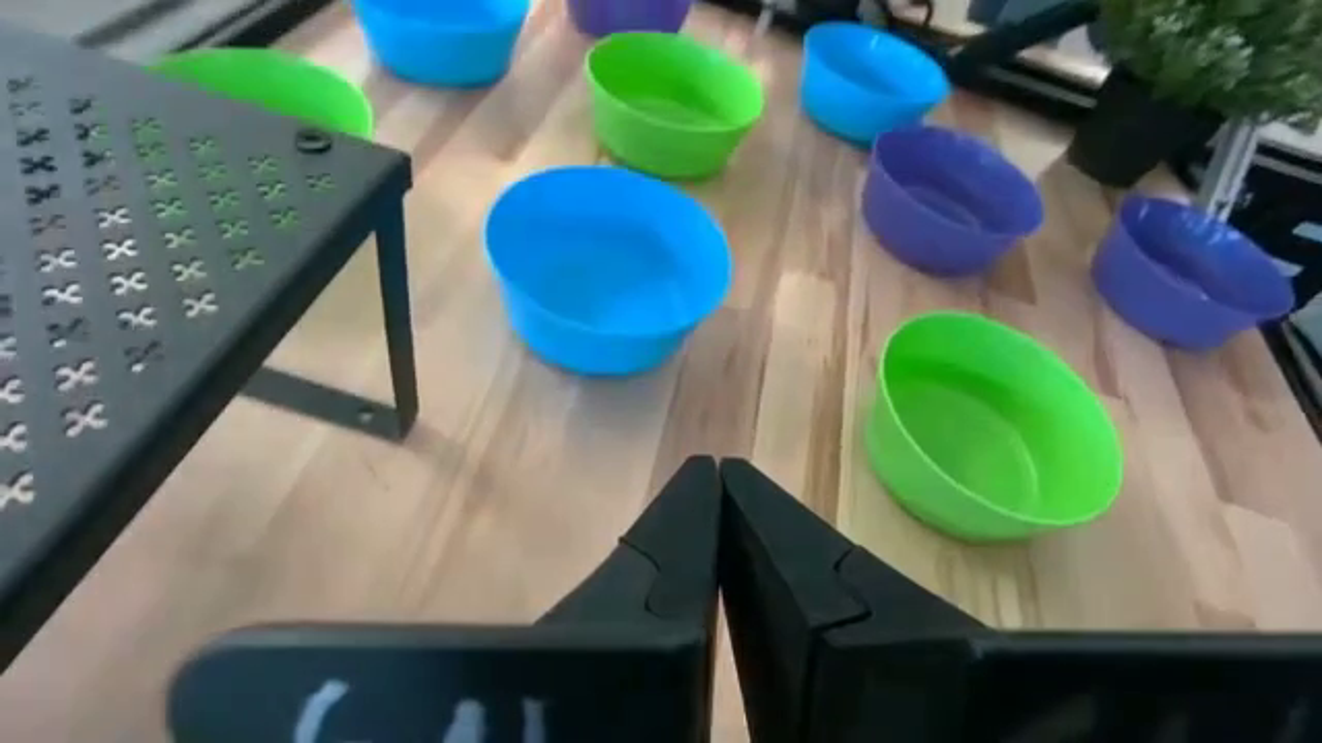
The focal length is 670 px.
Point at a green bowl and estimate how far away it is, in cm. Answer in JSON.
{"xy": [994, 440], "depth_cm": 36.7}
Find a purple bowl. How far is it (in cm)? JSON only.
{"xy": [1159, 269], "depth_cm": 43.7}
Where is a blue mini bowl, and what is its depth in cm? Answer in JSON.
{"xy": [608, 250], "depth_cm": 38.5}
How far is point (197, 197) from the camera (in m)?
0.17
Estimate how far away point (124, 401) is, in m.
0.13
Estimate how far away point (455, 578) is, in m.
0.27
